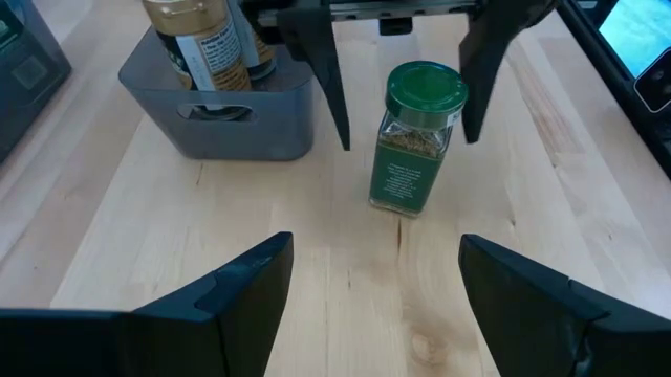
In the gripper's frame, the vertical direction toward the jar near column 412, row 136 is up.
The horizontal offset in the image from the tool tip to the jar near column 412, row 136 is 3 centimetres right.
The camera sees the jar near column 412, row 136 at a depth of 19 centimetres.
